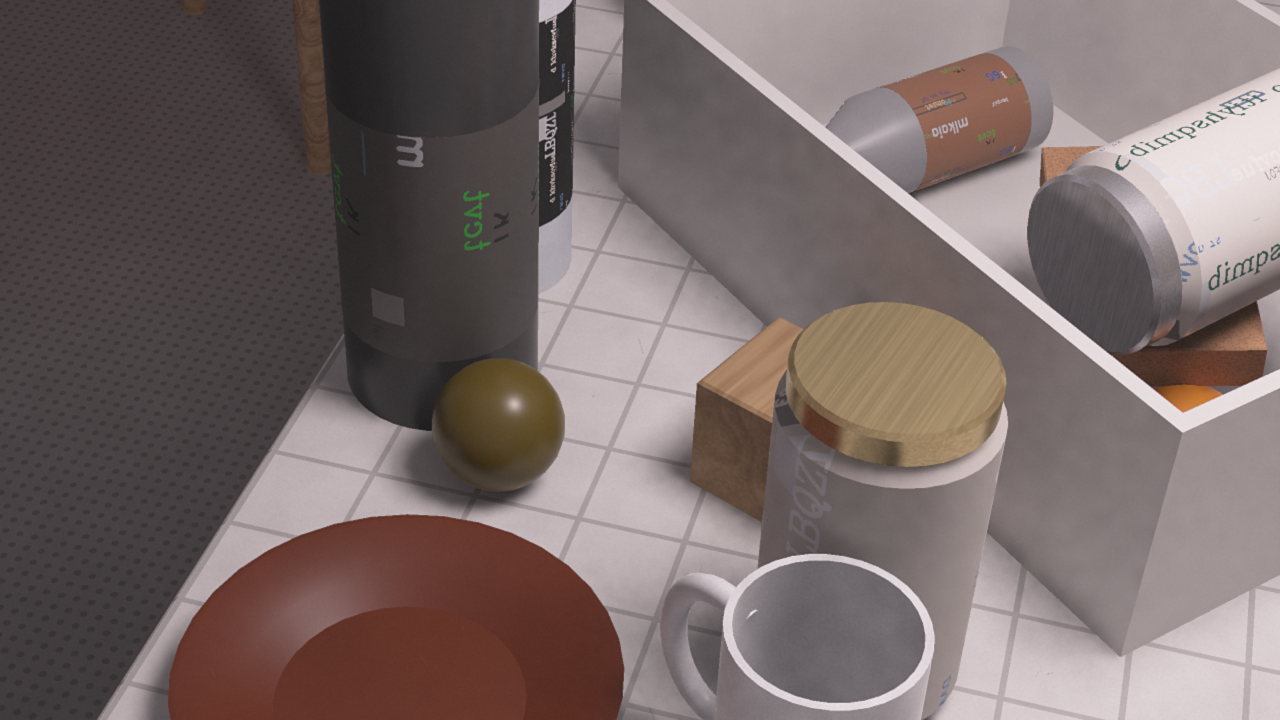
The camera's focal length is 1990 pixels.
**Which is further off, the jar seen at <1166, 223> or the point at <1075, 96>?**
the point at <1075, 96>

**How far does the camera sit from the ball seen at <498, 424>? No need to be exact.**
822mm

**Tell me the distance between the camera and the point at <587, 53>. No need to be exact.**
1145mm

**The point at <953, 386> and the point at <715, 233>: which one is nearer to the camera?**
the point at <953, 386>

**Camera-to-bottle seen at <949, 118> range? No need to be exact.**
1009mm

